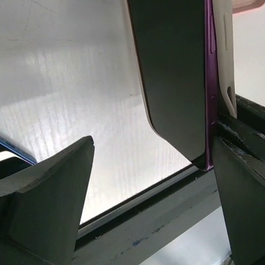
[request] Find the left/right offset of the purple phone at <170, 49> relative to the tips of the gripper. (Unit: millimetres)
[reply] right: 10
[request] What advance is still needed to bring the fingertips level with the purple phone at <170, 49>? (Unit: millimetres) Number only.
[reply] 33
